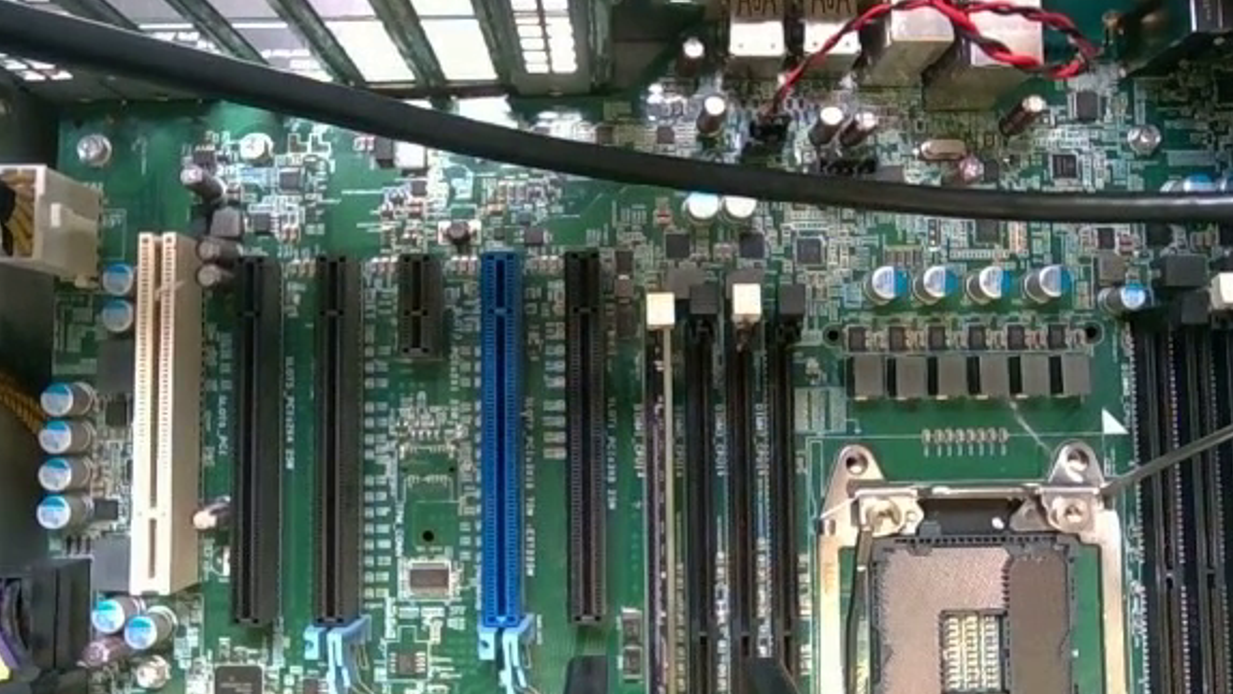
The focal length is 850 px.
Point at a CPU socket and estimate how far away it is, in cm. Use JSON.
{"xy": [972, 626], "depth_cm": 20.8}
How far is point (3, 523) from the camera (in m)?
0.202
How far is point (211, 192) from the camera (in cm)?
21.2
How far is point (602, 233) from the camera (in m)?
0.216
